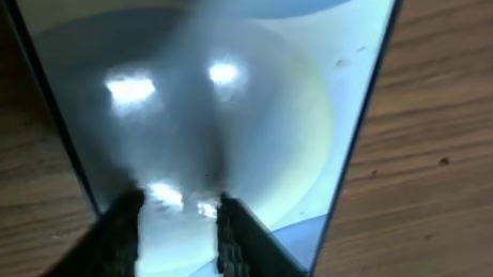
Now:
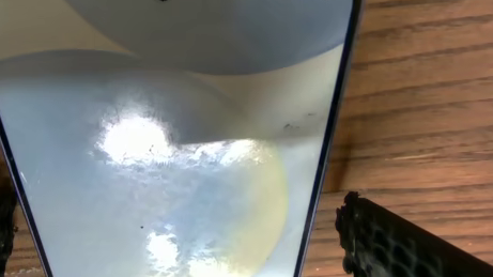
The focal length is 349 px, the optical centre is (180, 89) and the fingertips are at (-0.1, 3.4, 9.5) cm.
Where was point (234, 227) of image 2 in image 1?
[283, 164]
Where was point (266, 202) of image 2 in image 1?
[313, 139]
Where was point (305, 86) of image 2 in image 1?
[361, 20]
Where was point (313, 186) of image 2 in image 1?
[357, 116]
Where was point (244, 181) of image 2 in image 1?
[295, 121]
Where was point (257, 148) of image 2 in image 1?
[309, 88]
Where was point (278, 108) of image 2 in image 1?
[333, 46]
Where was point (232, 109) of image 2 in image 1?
[289, 52]
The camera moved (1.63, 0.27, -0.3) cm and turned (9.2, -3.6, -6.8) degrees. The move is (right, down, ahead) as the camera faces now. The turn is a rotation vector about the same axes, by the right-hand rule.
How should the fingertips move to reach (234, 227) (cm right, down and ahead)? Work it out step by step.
Same point in image 1: (283, 164)
Lens distortion: small
Without the rotation = (283, 164) rotated by (-9.2, 3.6, 6.8) degrees = (300, 242)
Disparity in x = 300 - 234 = 66 px
Pixels from centre = 300 - 180 = 120 px
Depth = (focal length * move right - pixels from centre * move ahead) / disparity = (349 * 1.63 - 120 * (-0.3)) / 66 = (568.87 - (-36)) / 66 = 604.87 / 66 = 9.2 cm
Right of the camera = (x - centre x) * depth / focal length = (234 - 180) * 9.2 / 349 = 1.4 cm
Down from the camera = (y - centre y) * depth / focal length = (227 - 89) * 9.2 / 349 = 3.6 cm
From the fingertips = (right, down, depth) - fingertips = (1.4, 3.6, 9.2) - (-0.1, 3.4, 9.5) = (1.5, 0.2, -0.3) cm
Would the fingertips close on that exact spot? yes
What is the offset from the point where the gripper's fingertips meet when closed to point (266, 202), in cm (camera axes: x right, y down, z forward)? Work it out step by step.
Same point in image 1: (313, 139)
Lens distortion: small
Without the rotation = (313, 139) rotated by (-9.2, 3.6, 6.8) degrees = (334, 218)
Disparity in x = 334 - 266 = 68 px
Pixels from centre = 334 - 180 = 154 px
Depth = (focal length * move right - pixels from centre * move ahead) / disparity = (349 * 1.63 - 154 * (-0.3)) / 68 = (568.87 - (-46.2)) / 68 = 615.07 / 68 = 9.0 cm
Right of the camera = (x - centre x) * depth / focal length = (266 - 180) * 9.0 / 349 = 2.2 cm
Down from the camera = (y - centre y) * depth / focal length = (202 - 89) * 9.0 / 349 = 2.9 cm
From the fingertips = (right, down, depth) - fingertips = (2.2, 2.9, 9.0) - (-0.1, 3.4, 9.5) = (2.3, -0.5, -0.5) cm
Would the fingertips close on that exact spot? maybe
